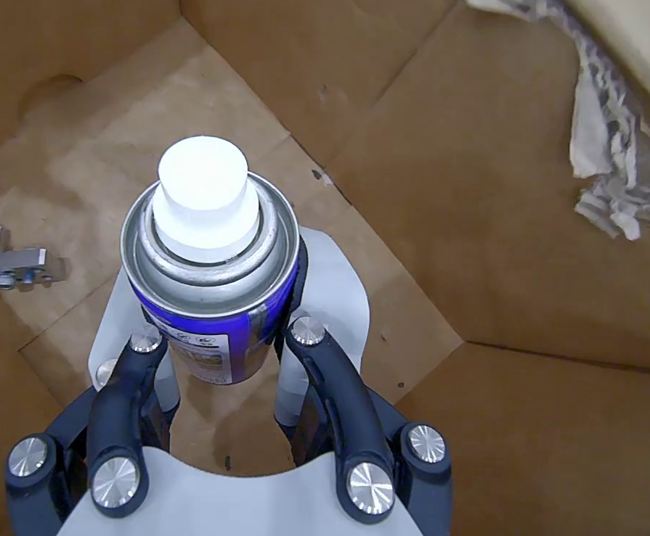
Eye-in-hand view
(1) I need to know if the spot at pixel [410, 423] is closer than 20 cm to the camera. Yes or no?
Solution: yes
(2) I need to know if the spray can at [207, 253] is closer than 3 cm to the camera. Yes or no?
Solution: no
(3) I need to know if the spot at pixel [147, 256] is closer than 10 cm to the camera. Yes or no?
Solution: yes
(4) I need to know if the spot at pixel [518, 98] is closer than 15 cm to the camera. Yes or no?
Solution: yes
